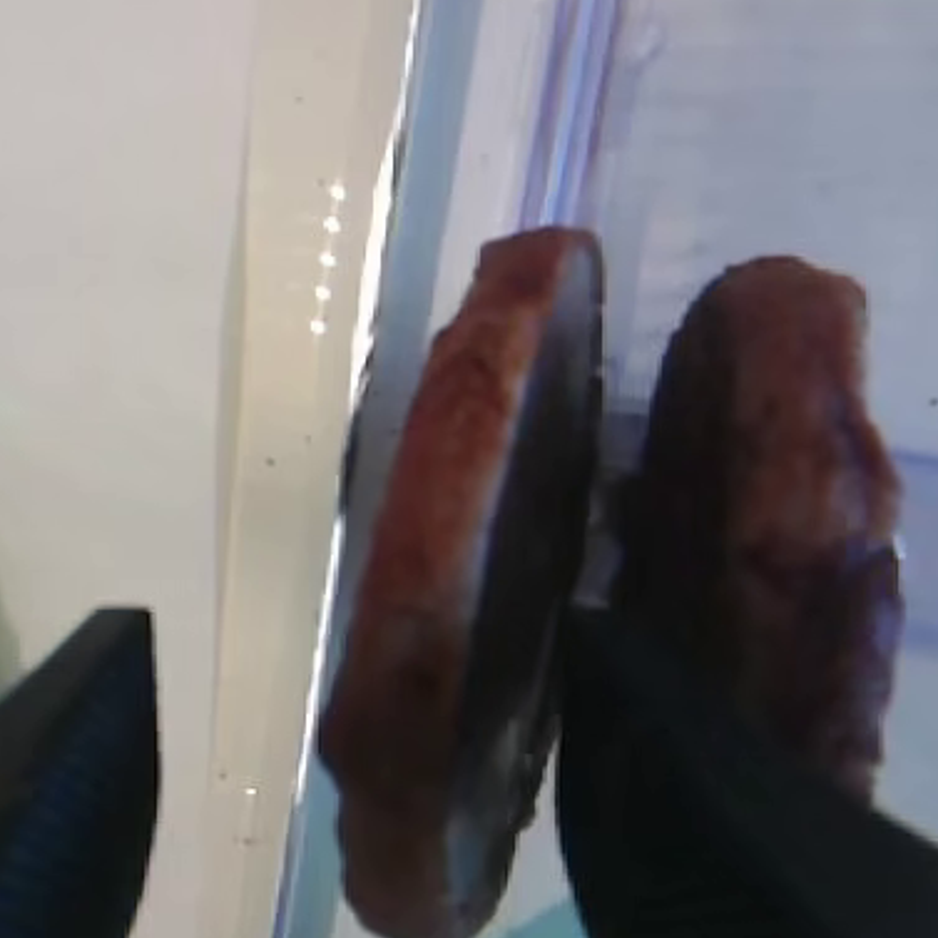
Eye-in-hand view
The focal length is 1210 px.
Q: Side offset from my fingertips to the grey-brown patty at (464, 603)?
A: Right by 11 mm
